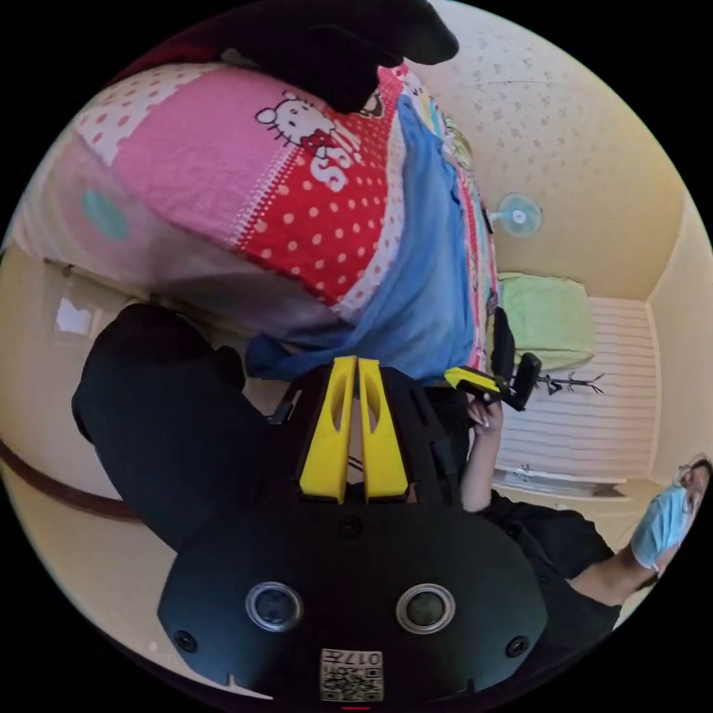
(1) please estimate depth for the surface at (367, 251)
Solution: 169mm.
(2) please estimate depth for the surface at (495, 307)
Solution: 913mm.
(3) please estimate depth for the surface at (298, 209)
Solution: 118mm.
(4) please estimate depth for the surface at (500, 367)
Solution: 780mm.
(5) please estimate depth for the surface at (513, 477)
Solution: 1341mm.
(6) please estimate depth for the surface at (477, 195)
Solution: 1022mm.
